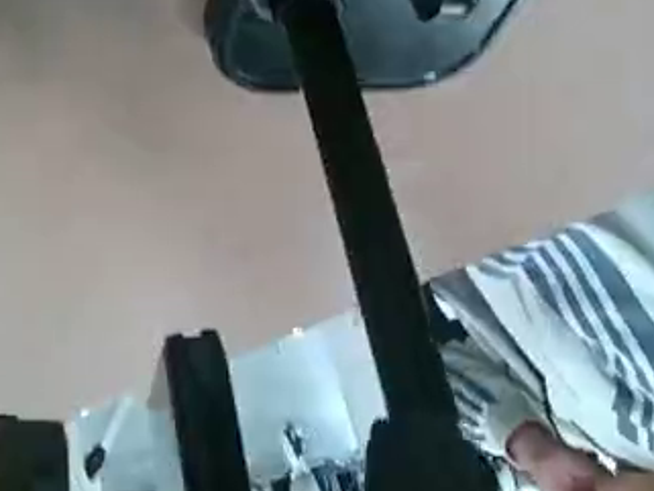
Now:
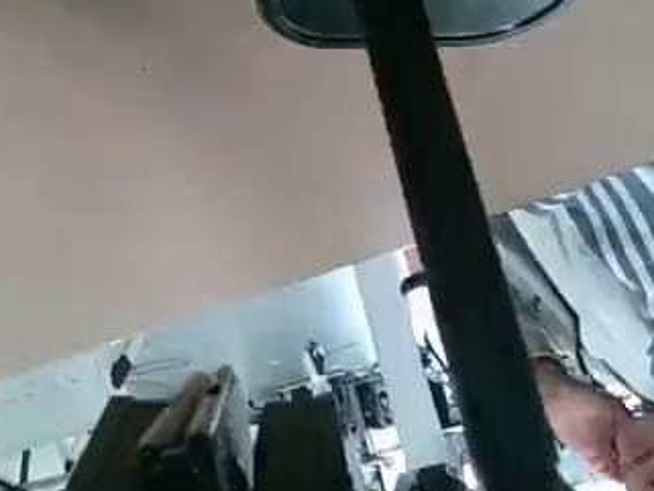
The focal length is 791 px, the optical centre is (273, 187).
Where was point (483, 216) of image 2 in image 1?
[401, 232]
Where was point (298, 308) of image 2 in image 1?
[276, 392]
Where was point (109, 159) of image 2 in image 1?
[83, 215]
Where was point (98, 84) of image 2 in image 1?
[74, 140]
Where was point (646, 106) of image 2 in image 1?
[580, 162]
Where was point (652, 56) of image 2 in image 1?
[577, 112]
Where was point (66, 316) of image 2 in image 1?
[41, 382]
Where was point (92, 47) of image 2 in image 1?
[68, 105]
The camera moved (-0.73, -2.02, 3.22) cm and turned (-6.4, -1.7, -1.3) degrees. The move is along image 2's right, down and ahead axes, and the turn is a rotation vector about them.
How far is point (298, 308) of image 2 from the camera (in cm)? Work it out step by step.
Match in image 1: (276, 392)
Lens distortion: small
With the camera's turn undone = (276, 392) rotated by (6.4, 1.7, 1.3) degrees = (296, 300)
Disparity in y = 300 - 308 = -8 px, too small to triangulate
Estimated depth ≈ 276.9 cm
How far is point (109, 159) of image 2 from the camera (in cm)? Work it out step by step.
Match in image 1: (83, 215)
Lens distortion: small
With the camera's turn undone = (83, 215) rotated by (6.4, 1.7, 1.3) degrees = (108, 123)
Disparity in y = 123 - 159 = -36 px
Pixels from centre = 123 - 187 = -64 px
Depth = (focal length * move down - pixels from centre * move ahead) / disparity = (791 * (-2.02) - (-64) * 3.22) / (-36) = (-1597.82 - (-206.08)) / (-36) = -1391.74 / (-36) = 38.7 cm
